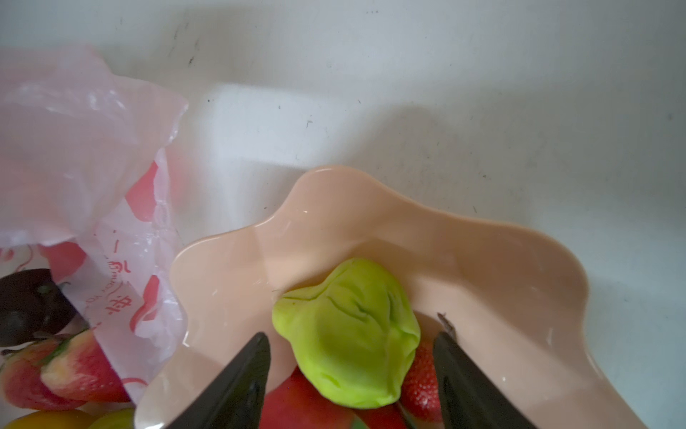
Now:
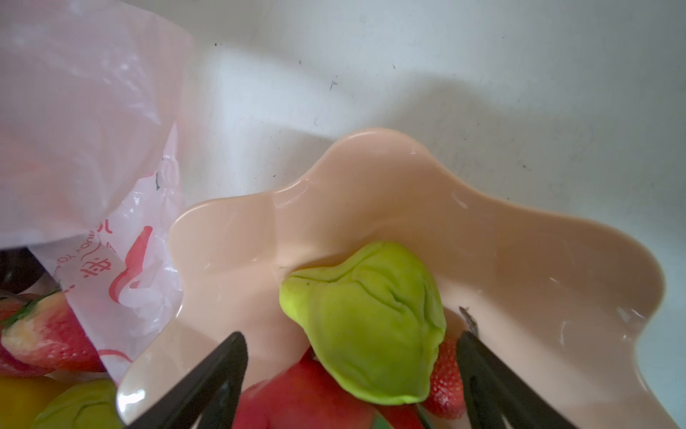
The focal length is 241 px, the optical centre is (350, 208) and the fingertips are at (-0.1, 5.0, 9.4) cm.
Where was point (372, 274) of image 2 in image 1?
[341, 290]
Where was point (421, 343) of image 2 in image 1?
[384, 348]
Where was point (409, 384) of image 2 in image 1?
[377, 388]
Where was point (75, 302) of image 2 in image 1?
[101, 337]
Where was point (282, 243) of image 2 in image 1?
[271, 269]
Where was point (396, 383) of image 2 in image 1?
[366, 387]
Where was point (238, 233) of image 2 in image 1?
[230, 263]
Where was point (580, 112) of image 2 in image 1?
[528, 122]
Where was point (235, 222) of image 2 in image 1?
[230, 254]
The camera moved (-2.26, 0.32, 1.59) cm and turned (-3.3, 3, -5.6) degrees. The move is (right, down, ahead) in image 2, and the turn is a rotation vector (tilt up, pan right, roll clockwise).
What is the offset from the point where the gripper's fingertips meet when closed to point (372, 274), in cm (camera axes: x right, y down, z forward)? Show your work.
In image 1: (341, 290)
Lens distortion: small
Corrected for the turn = (341, 290) rotated by (3.3, -3, 5.6) degrees = (321, 273)
Disparity in x = 321 − 372 = -51 px
Pixels from centre = 321 − 350 = -29 px
Depth = (focal length × move right − pixels from centre × move ahead) ÷ disparity = (241 × (-2.26) − (-29) × 1.59) ÷ (-51) = (-544.66 − (-46.11)) ÷ (-51) = -498.55 ÷ (-51) = 9.8 cm
Right of the camera ≈ 0.9 cm
Down from the camera ≈ 2.5 cm
Offset = (right, down, depth) − fingertips = (0.9, 2.5, 9.8) − (-0.1, 5.0, 9.4) = (1.0, -2.5, 0.4) cm
Between the fingers? no
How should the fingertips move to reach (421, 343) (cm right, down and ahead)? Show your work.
In image 1: (384, 348)
Lens distortion: small
Corrected for the turn = (384, 348) rotated by (3.3, -3, 5.6) degrees = (358, 331)
Disparity in x = 358 − 421 = -63 px
Pixels from centre = 358 − 350 = 8 px
Depth = (focal length × move right − pixels from centre × move ahead) ÷ disparity = (241 × (-2.26) − 8 × 1.59) ÷ (-63) = (-544.66 − 12.72) ÷ (-63) = -557.38 ÷ (-63) = 8.8 cm
Right of the camera ≈ 2.6 cm
Down from the camera ≈ 4.7 cm
Offset = (right, down, depth) − fingertips = (2.6, 4.7, 8.8) − (-0.1, 5.0, 9.4) = (2.7, -0.3, -0.6) cm
Between the fingers? maybe
